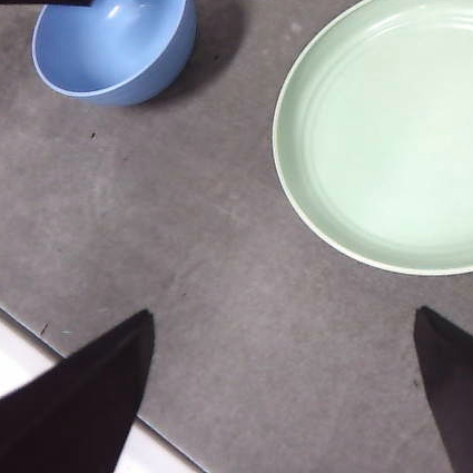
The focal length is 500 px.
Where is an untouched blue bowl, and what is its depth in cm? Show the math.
Location: (115, 50)
Edges: (36, 25), (195, 25)
Span in the image = 195 - 36 = 159 px
Actual span ≈ 13.0 cm
Depth = focal length · actual span / span in the image = 500 · 13.0 / 159 = 40.9 cm
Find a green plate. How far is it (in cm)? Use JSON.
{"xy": [444, 125], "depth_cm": 32.8}
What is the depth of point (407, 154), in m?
0.33
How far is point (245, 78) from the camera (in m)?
0.39
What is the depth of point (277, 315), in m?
0.32
